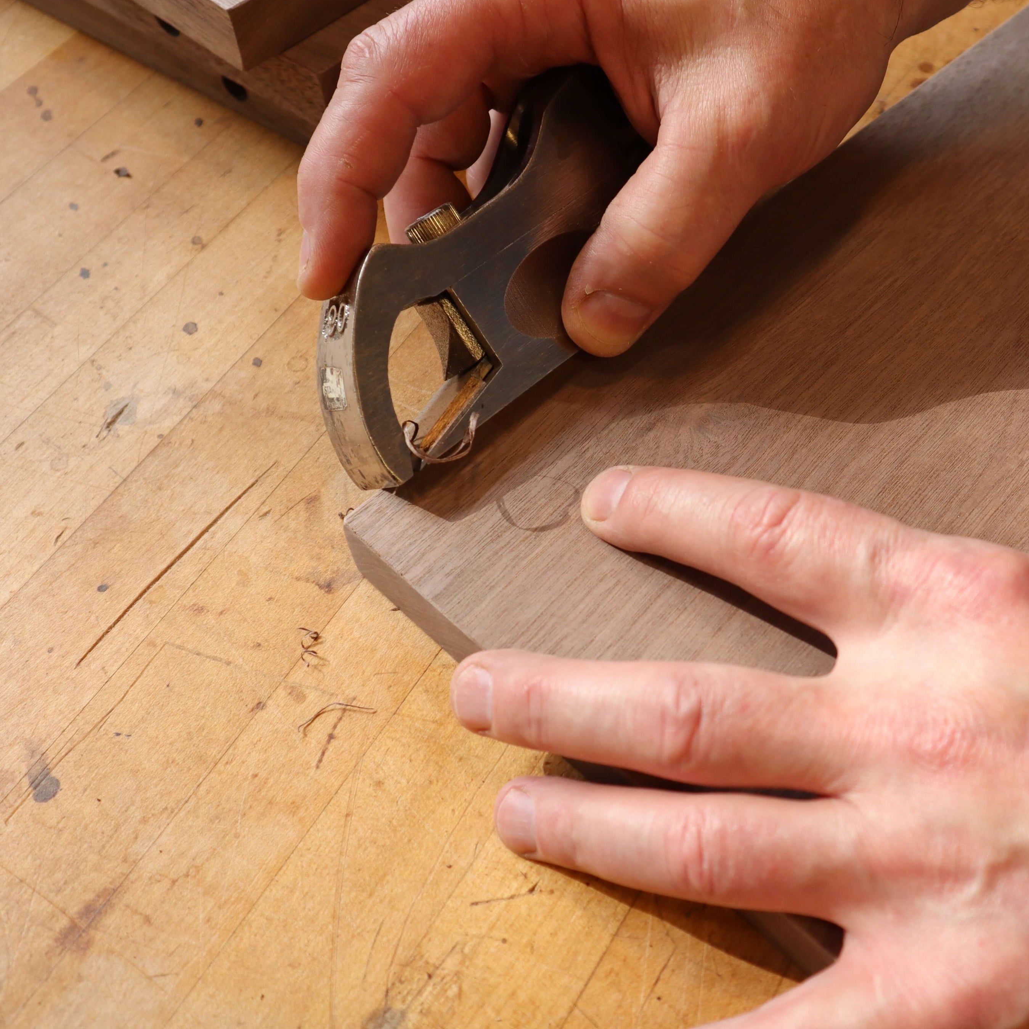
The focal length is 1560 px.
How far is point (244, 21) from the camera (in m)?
0.402
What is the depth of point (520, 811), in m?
0.316
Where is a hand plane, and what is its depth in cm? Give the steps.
Location: (478, 284)
Opposite edges: (348, 470), (612, 92)
Apparent size = sqrt((612 - 348)^2 + (470 - 92)^2) = 461 px
Physical size: about 10.3 cm
Distance = focal length * physical size / apparent size = 1560 * 10.3 / 461 = 34.9 cm
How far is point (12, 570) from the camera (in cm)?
36.1
